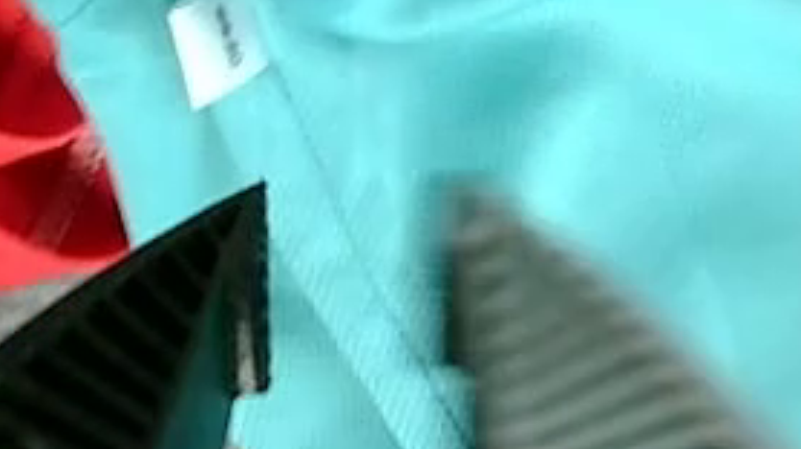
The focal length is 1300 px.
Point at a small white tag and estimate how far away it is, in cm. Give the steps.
Location: (211, 18)
Opposite edges: (176, 53), (258, 26)
Size in pixels = sqrt((258 - 176)^2 + (53 - 26)^2) = 86 px
Physical size: about 1.2 cm
Depth = focal length * physical size / size in pixels = 1300 * 1.2 / 86 = 18.1 cm
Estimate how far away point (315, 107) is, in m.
0.181
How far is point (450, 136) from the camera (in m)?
0.191
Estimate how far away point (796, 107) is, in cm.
20.9
